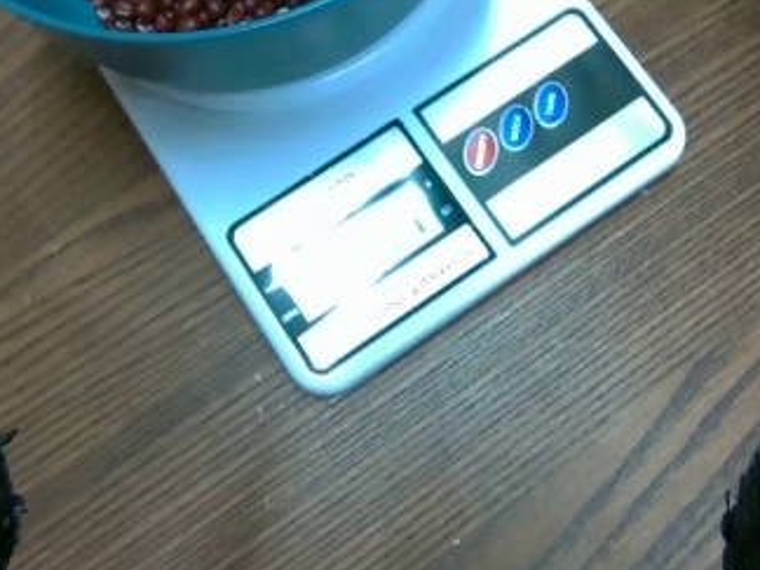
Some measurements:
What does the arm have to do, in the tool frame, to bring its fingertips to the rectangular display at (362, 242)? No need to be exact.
Left by 1 cm, then down by 4 cm, then forward by 14 cm.
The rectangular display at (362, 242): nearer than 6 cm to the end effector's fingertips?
No.
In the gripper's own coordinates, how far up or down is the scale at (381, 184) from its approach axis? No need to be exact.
Down by 3 cm.
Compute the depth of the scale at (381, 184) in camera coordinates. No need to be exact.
Roughly 25 cm.
